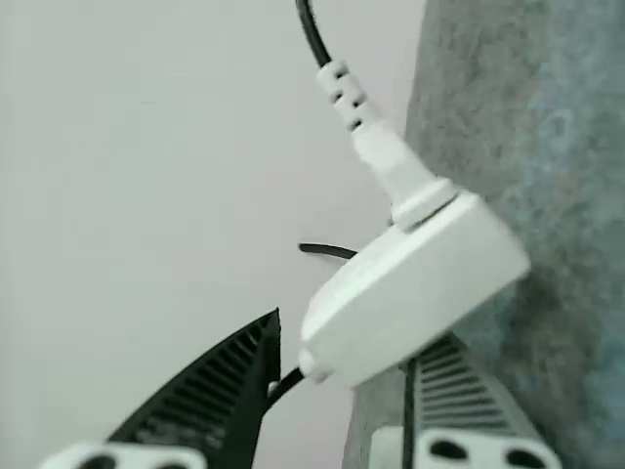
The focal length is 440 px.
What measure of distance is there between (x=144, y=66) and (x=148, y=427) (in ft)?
0.62

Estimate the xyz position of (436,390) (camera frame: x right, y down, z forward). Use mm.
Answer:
(23, 30, 85)

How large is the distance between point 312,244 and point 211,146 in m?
0.07

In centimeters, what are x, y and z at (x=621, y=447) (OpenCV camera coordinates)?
(5.5, 3.8, 7.7)

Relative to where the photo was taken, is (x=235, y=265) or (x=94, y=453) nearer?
(x=94, y=453)

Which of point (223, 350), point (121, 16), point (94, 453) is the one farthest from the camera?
point (121, 16)

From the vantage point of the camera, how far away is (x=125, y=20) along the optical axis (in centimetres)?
21.0

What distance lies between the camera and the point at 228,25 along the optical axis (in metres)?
0.21

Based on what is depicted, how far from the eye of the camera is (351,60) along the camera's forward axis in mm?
216

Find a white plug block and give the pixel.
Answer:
[410, 284]

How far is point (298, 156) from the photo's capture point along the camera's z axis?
22.5 cm

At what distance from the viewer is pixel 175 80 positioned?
0.718 ft

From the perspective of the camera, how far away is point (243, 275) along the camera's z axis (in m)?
0.25

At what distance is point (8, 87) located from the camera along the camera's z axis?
0.22 m

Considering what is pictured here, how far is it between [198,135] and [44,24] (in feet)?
0.29

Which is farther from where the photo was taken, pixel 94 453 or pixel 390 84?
pixel 390 84

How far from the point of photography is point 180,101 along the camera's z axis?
222 millimetres
